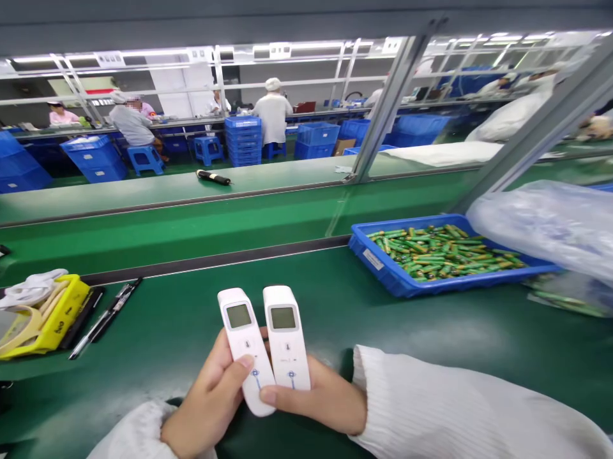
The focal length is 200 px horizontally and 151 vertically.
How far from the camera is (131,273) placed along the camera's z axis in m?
0.31

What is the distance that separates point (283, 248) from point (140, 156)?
3.26m

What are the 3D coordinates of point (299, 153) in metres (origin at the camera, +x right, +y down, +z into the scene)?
(-0.135, -1.632, 3.373)

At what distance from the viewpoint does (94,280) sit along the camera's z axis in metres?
0.28

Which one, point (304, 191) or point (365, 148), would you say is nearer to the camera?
point (365, 148)

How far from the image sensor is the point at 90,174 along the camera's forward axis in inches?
76.35

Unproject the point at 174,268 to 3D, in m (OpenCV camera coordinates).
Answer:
(-0.261, 0.106, 0.344)

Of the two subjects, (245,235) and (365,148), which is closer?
(245,235)

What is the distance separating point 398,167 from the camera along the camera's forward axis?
1.18 meters

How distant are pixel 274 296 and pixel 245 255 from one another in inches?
8.16

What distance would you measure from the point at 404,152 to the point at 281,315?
126.5cm

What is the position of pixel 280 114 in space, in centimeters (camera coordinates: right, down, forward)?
(-37.7, -216.1, 284.3)

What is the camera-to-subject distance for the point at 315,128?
9.663 ft

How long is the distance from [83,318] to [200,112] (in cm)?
451.2

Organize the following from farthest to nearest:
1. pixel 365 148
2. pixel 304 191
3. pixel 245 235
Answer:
pixel 304 191
pixel 365 148
pixel 245 235

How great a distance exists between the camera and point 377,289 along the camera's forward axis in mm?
402

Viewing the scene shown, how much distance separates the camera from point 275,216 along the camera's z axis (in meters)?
0.62

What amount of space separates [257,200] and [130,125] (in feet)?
9.69

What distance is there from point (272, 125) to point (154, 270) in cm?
324.4

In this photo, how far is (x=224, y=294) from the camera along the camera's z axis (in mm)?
227

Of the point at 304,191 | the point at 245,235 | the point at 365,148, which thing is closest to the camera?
the point at 245,235

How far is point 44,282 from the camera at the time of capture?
21.3 centimetres
